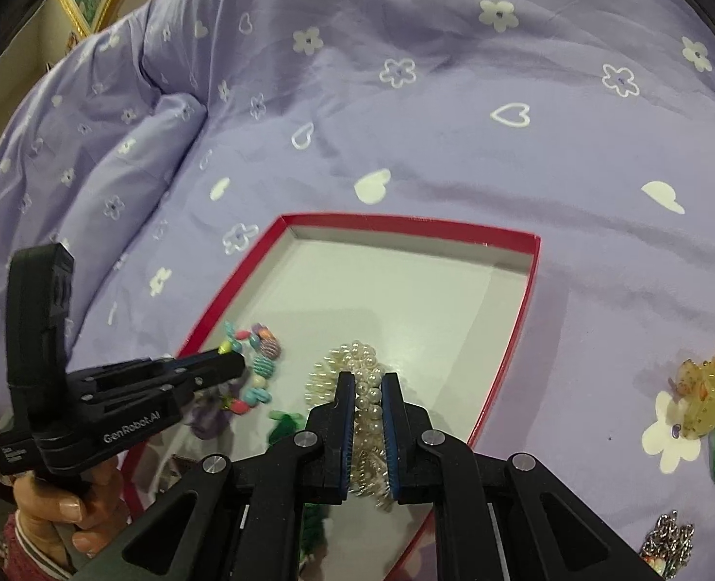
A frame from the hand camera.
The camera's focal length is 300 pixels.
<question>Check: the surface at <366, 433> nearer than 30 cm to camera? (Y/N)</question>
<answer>Y</answer>
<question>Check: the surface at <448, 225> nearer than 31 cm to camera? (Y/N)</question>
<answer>Y</answer>
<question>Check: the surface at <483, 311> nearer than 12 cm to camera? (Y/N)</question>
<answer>N</answer>
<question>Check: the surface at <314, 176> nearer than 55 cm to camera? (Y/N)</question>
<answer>Y</answer>
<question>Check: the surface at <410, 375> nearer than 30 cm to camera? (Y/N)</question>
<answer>Y</answer>
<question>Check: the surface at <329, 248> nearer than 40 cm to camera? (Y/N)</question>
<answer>Y</answer>
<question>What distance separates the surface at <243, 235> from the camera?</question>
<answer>About 28.9 cm from the camera.</answer>
